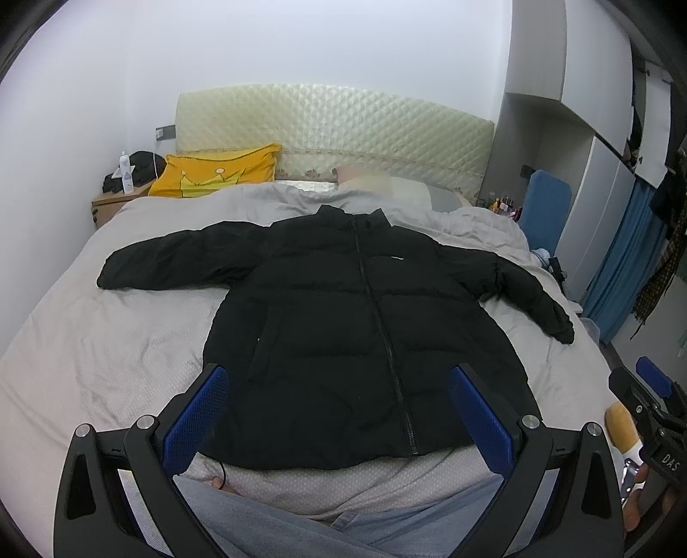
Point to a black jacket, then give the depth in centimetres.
(356,335), 45 centimetres
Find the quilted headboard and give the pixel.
(334,124)
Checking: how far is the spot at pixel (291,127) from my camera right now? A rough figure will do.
About 117 centimetres
